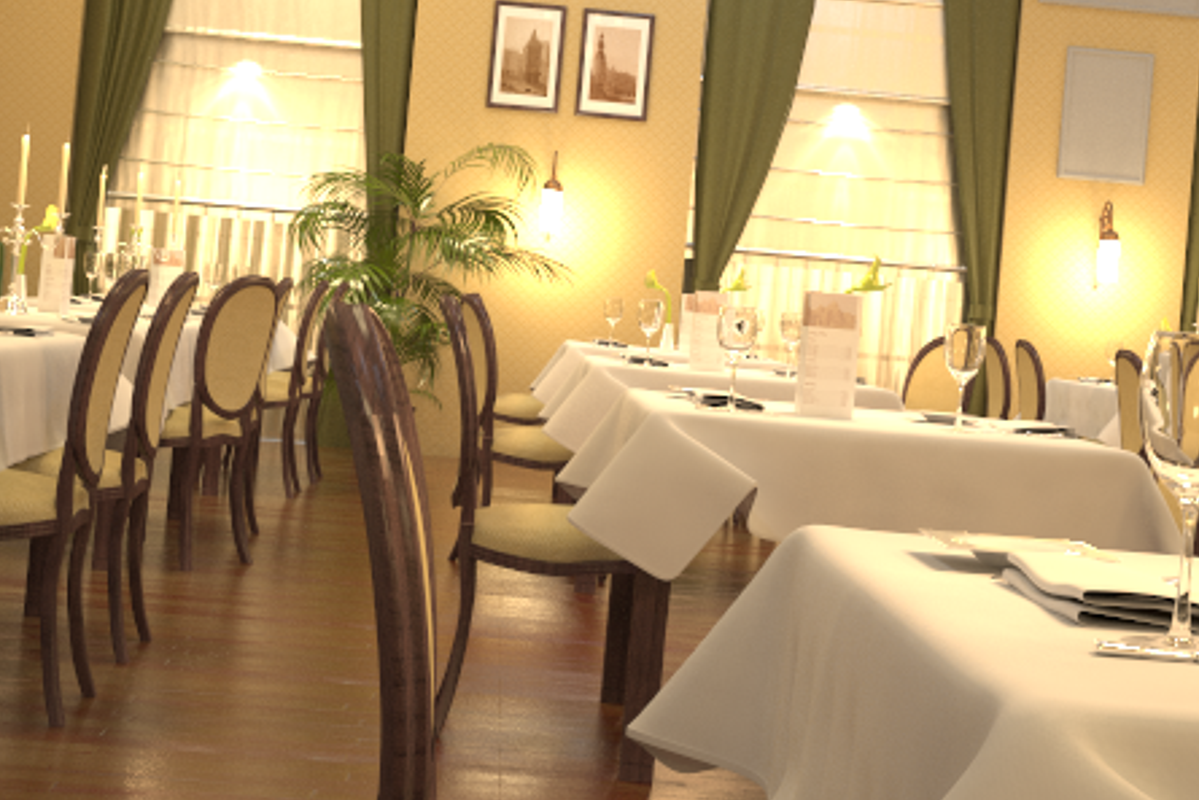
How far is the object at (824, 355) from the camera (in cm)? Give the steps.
Opposite edges: (833, 293), (825, 418)
True size ≈ 27.7 cm
Size in the image = √((833 - 825)² + (418 - 293)²) = 125 px
Focal length ≈ 2390 px
Depth = focal length · true size / size in the image = 2390 · 27.7 / 125 = 529.6 cm
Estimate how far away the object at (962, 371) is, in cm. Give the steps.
Opposite edges: (967, 323), (959, 426)
True size ≈ 22.0 cm
Size in the image = √((967 - 959)² + (426 - 323)²) = 103 px
Depth = focal length · true size / size in the image = 2390 · 22.0 / 103 = 510.5 cm
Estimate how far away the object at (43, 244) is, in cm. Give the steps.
Opposite edges: (46, 206), (41, 310)
True size ≈ 36.1 cm
Size in the image = √((46 - 41)² + (310 - 206)²) = 104 px
Depth = focal length · true size / size in the image = 2390 · 36.1 / 104 = 829.6 cm
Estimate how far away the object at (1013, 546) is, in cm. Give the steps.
Opposite edges: (929, 541), (1119, 553)
True size ≈ 17.6 cm
Size in the image = √((1119 - 929)² + (553 - 541)²) = 190 px
Depth = focal length · true size / size in the image = 2390 · 17.6 / 190 = 221.4 cm
